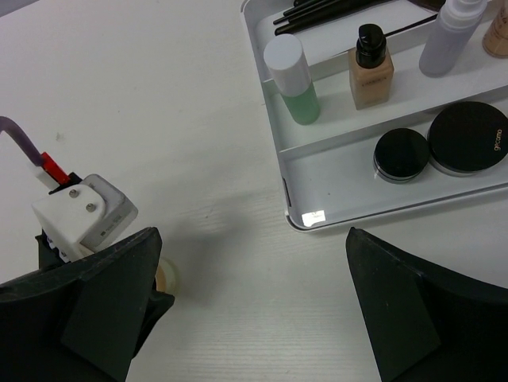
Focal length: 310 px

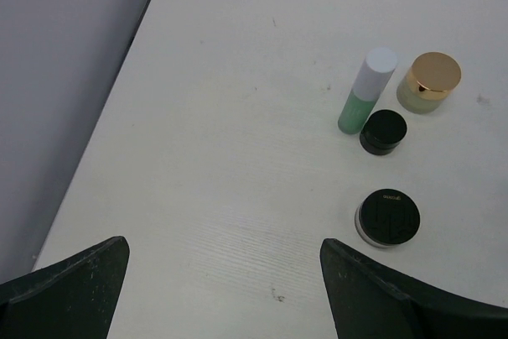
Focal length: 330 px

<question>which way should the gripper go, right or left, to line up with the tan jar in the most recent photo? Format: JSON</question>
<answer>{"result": "right"}</answer>
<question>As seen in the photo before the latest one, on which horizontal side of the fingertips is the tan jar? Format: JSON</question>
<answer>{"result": "left"}</answer>
